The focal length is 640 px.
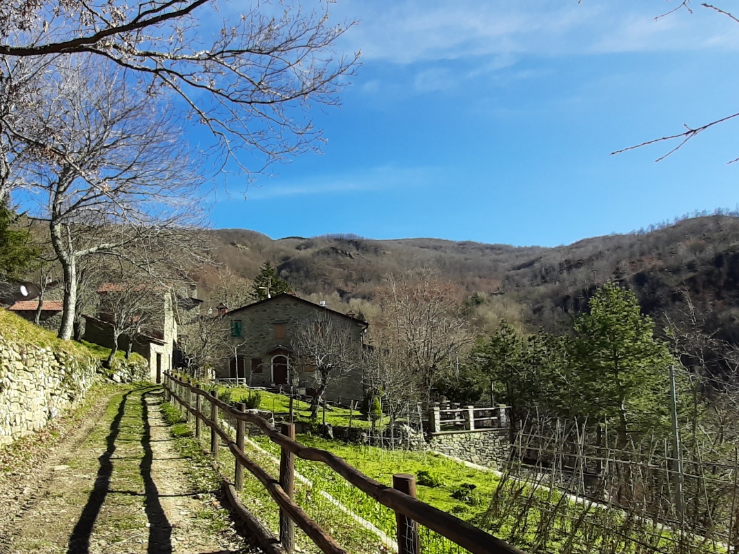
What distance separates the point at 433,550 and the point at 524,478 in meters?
5.94

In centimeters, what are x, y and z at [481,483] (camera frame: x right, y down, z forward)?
(273, 528, 1632)

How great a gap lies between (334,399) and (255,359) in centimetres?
783

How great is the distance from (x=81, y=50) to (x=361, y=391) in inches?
1603

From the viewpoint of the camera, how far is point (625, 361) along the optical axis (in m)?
30.5

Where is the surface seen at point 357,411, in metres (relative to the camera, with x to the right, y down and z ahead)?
(-0.72, 6.92, 32.02)

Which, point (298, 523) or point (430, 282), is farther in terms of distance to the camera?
point (430, 282)

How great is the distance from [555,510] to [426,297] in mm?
32129

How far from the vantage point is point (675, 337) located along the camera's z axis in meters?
22.7

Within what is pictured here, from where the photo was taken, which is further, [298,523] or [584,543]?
[584,543]

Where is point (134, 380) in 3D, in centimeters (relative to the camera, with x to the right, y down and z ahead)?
(-1376, 608, 3500)

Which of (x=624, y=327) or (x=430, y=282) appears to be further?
(x=430, y=282)

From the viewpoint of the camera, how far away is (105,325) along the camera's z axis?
44.5 metres

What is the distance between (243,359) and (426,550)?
47.0m

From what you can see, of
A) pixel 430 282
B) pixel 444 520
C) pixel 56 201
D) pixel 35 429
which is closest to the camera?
pixel 444 520

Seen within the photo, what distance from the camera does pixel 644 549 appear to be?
22.4 feet

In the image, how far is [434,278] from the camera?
56623 millimetres

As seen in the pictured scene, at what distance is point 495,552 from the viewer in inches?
85.0

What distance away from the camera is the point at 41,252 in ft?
119

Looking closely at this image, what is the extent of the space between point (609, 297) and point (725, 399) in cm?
1476

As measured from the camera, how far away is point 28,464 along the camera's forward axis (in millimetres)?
7982

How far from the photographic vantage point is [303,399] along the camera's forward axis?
3950 centimetres

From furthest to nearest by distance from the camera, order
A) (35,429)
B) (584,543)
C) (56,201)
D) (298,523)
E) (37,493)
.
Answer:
(56,201)
(35,429)
(584,543)
(37,493)
(298,523)
